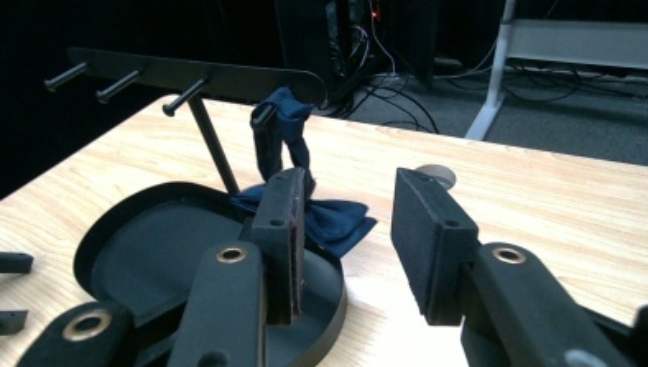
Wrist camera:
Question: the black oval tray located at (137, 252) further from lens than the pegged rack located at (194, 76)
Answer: Yes

